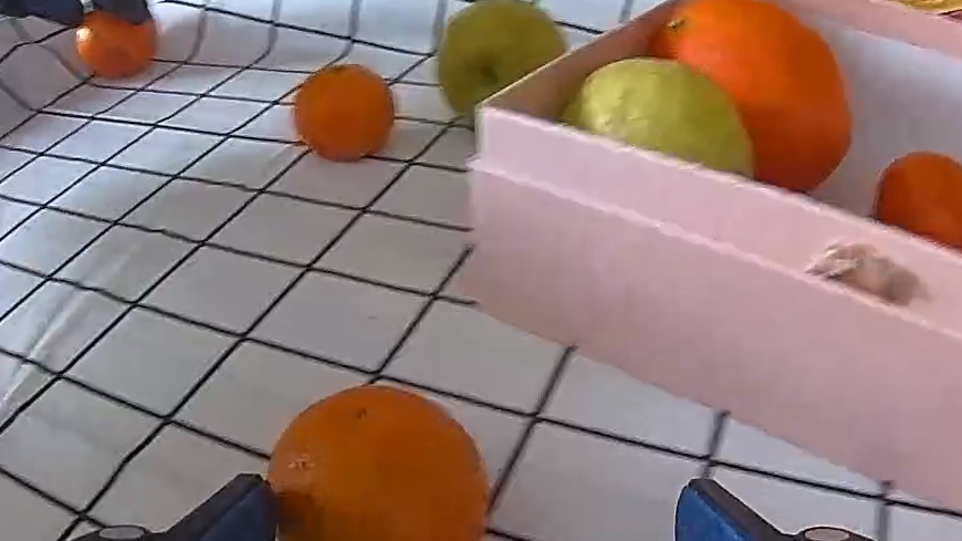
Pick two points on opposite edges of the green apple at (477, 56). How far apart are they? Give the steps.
Physical size ≈ 5.2 cm
Opposite edges: (438, 86), (540, 9)
Size in pixels = √((540 - 438)² + (86 - 9)²) = 128 px
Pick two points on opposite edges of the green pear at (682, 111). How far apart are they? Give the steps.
Physical size ≈ 4.7 cm
Opposite edges: (582, 84), (744, 129)
Size in pixels = √((744 - 582)² + (129 - 84)²) = 168 px
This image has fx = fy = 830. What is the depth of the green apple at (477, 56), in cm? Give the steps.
Depth = focal length · physical size / size in pixels = 830 · 5.2 / 128 = 33.7 cm
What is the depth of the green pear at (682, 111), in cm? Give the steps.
Depth = focal length · physical size / size in pixels = 830 · 4.7 / 168 = 23.2 cm
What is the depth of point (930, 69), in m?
0.29
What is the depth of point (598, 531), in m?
0.19
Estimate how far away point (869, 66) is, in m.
0.31
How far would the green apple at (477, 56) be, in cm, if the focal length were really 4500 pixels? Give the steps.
Depth = focal length · physical size / size in pixels = 4500 · 5.2 / 128 = 182.8 cm
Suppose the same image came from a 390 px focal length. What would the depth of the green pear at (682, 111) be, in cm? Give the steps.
Depth = focal length · physical size / size in pixels = 390 · 4.7 / 168 = 10.9 cm
